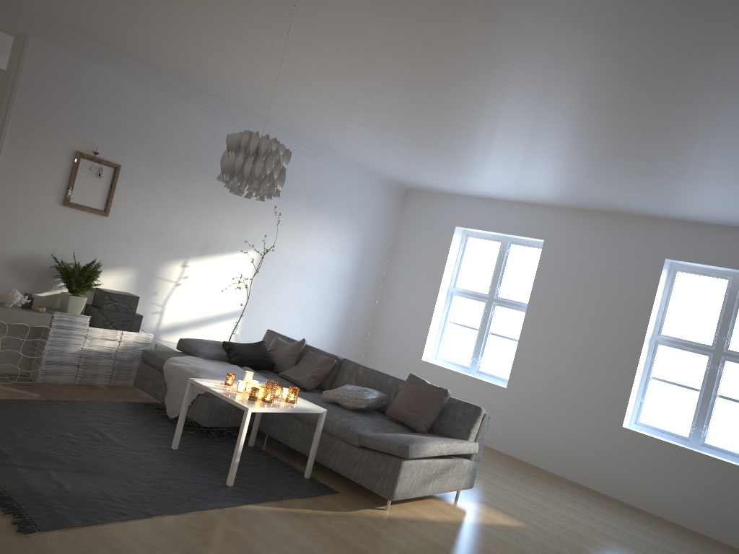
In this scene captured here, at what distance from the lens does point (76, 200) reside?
5.39 meters

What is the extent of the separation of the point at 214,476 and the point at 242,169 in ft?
6.51

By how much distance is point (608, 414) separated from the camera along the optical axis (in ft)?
21.0

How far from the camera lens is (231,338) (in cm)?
643

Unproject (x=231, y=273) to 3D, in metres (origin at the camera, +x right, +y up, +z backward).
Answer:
(-1.45, 0.14, -6.71)

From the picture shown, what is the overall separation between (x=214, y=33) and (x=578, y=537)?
14.4 ft

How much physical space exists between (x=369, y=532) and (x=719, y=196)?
3727 millimetres

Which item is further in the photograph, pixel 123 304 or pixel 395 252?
pixel 395 252

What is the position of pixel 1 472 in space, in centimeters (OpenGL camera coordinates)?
(-193, -97, -336)

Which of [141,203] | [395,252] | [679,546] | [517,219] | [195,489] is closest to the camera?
[195,489]

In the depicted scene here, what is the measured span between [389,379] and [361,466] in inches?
44.9

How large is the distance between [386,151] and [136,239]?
8.40 ft

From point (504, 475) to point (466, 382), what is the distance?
1582 mm

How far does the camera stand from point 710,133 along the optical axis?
3753mm

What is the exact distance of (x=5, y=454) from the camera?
357 cm

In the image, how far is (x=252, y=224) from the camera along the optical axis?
6.79 m

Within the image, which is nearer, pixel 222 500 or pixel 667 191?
pixel 222 500

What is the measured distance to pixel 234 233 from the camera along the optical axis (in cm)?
664

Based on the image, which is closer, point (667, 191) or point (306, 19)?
point (306, 19)

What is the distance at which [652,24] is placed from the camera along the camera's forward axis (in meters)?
2.70

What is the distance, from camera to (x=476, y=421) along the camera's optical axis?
4825 millimetres

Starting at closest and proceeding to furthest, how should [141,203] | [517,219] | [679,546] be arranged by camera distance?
[679,546], [141,203], [517,219]

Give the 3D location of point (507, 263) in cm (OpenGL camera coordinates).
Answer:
(166, 28, -768)
